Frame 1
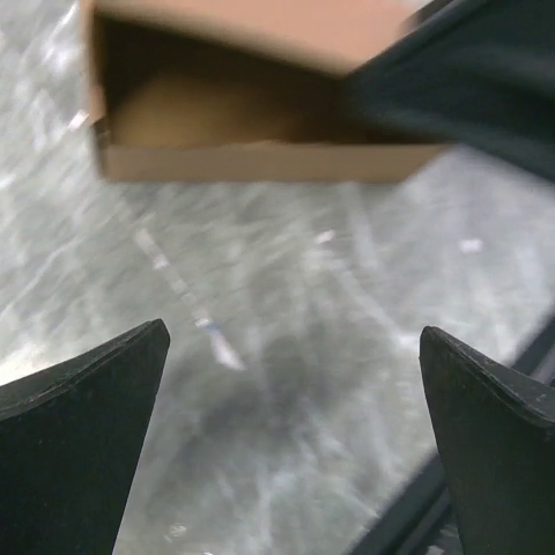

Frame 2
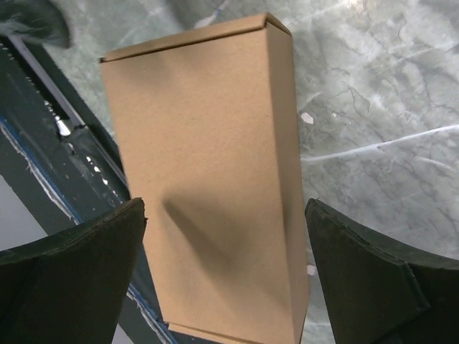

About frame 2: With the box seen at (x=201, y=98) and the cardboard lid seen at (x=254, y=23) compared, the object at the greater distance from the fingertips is the cardboard lid.
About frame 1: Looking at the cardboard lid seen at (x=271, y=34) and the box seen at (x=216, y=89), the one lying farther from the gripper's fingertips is the box.
